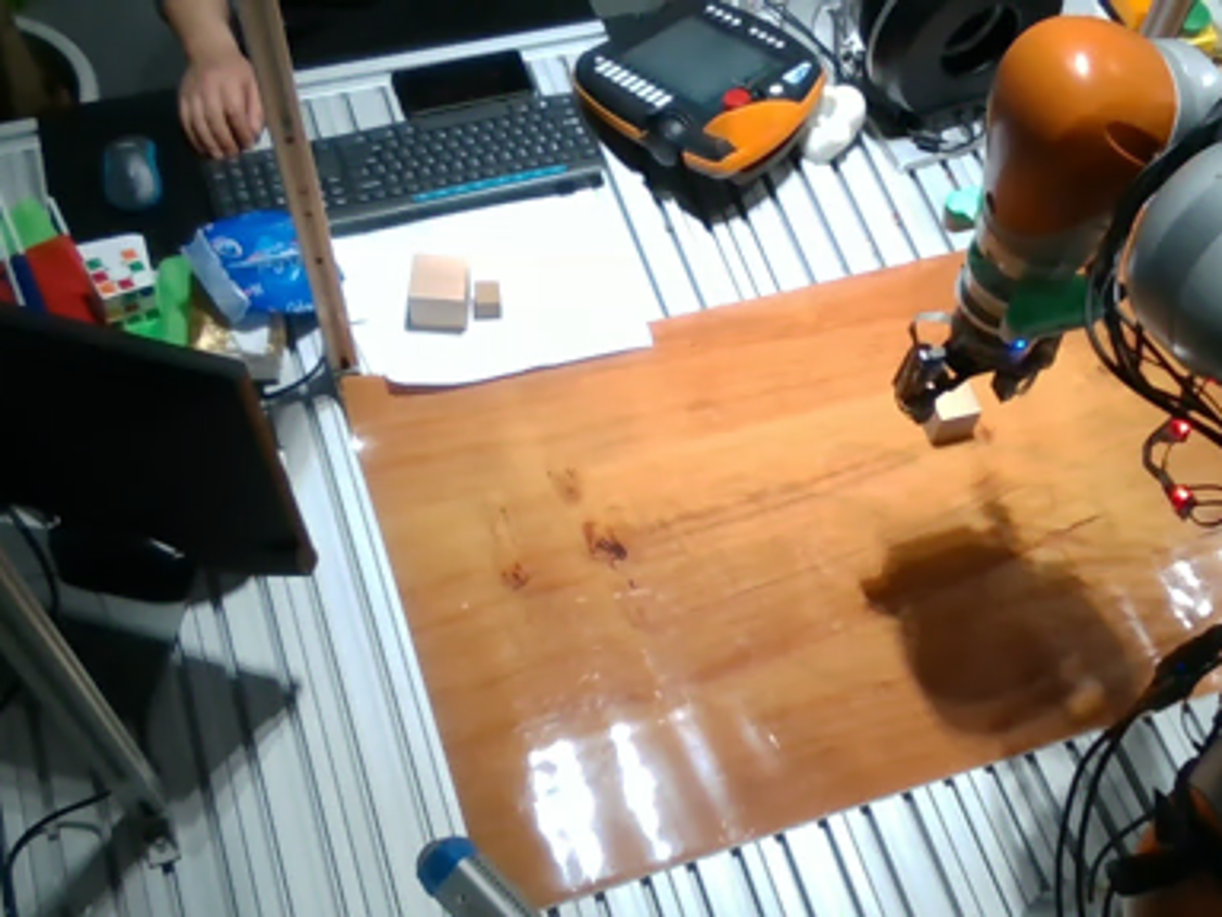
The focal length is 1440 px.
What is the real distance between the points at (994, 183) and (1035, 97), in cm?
9.4
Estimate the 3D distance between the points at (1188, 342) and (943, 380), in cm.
41.5
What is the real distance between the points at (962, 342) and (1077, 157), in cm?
27.1
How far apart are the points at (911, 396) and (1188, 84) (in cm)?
36.4
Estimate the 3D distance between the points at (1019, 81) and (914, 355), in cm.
31.0
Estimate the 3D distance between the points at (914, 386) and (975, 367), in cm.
5.4
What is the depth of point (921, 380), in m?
1.248
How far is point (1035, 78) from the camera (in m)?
0.959
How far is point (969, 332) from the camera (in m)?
1.207
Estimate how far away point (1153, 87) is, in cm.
96.1
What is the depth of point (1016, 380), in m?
1.319
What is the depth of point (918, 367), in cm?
124.2
